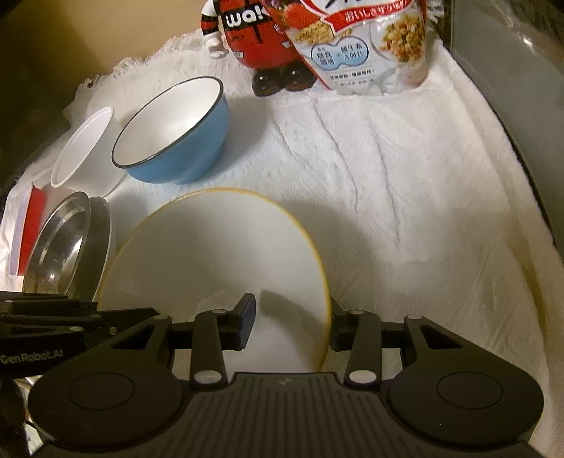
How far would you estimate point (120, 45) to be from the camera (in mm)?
318

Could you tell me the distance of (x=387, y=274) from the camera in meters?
0.171

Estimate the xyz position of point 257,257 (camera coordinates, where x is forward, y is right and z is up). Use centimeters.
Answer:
(14.3, -1.6, -1.1)

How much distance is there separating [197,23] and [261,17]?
7.60 inches

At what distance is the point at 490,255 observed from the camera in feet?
0.474

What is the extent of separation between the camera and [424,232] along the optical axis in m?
0.175

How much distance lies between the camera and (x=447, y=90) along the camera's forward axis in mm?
225

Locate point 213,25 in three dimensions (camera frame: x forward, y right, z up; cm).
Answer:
(23.2, -8.8, 25.8)

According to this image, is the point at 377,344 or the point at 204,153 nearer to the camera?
the point at 377,344

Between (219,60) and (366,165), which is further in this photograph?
(219,60)

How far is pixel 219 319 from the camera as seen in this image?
0.094 meters

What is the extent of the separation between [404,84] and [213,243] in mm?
263

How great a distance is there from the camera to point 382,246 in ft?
0.593

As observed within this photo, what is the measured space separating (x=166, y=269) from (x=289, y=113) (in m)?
0.218

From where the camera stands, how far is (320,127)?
25.3 centimetres

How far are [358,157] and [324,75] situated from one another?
0.114 metres

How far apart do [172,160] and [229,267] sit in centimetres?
11.9

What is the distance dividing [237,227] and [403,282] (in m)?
0.115

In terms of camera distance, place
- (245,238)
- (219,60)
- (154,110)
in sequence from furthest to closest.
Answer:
(219,60) → (154,110) → (245,238)

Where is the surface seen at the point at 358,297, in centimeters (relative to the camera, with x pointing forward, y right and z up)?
(17.0, 4.9, -4.0)

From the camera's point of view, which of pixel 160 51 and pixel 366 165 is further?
pixel 160 51

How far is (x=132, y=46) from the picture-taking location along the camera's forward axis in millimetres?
324

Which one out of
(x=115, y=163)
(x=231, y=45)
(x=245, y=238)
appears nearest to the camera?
(x=245, y=238)
